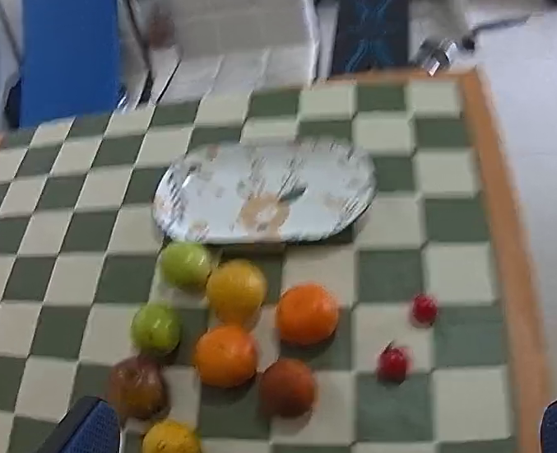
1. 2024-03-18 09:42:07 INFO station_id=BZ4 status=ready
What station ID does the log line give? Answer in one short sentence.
The station ID is BZ4.
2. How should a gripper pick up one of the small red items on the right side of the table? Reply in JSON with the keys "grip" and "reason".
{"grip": "close slowly around its sides with light force", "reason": "it is small and rounded, so it could roll away or get squashed"}
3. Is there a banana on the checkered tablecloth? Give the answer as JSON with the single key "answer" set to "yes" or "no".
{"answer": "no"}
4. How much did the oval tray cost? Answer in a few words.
Can't tell from the photo.
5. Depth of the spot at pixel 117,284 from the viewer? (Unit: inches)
approximately 23.6in
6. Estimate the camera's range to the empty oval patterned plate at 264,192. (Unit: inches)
approximately 25.2in
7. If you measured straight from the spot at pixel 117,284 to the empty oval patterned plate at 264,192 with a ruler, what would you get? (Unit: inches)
approximately 8.6in
